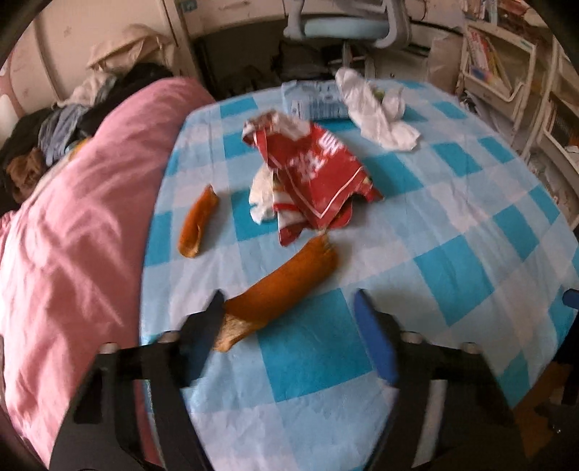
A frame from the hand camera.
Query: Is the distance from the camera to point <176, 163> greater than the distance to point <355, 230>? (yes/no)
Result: Yes
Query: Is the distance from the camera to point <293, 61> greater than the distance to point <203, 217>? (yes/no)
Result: Yes
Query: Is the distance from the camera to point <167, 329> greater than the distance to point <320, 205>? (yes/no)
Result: No
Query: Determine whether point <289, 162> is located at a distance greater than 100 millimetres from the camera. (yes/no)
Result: Yes
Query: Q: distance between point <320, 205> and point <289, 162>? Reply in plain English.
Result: Estimated: 43 millimetres.
